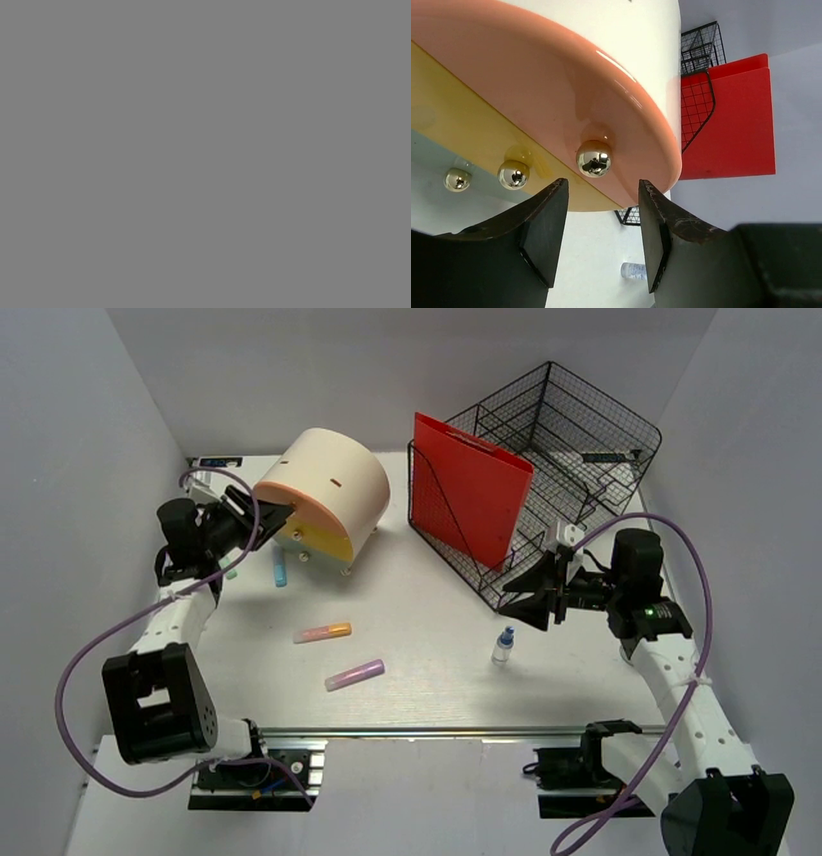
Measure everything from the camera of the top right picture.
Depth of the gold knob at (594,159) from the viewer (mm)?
151

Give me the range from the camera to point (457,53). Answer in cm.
10.8

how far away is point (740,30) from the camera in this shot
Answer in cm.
66.8

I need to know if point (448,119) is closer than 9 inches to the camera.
Yes.

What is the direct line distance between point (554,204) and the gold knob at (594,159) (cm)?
4.5

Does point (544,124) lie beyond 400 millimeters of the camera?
No.

